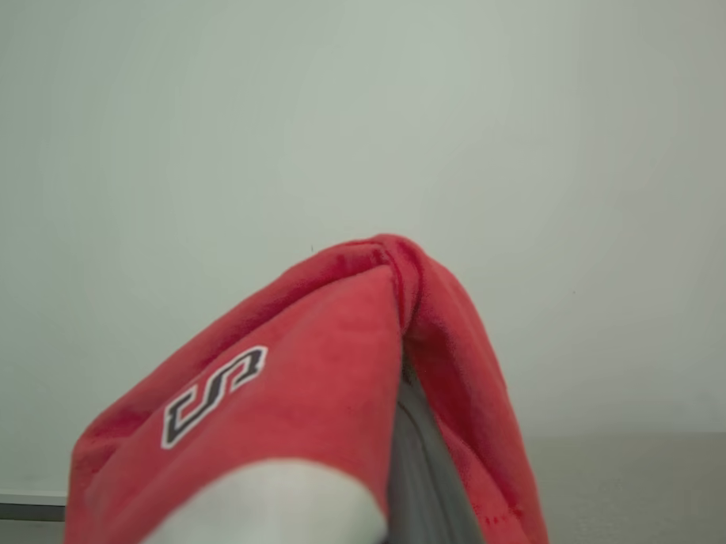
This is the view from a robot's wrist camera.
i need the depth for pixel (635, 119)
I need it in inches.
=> 29.3 in
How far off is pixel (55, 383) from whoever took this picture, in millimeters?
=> 711 mm
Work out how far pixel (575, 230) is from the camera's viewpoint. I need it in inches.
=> 30.1 in
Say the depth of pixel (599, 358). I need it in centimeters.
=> 80.2 cm
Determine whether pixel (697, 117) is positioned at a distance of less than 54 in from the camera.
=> Yes
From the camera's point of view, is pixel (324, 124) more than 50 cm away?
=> Yes
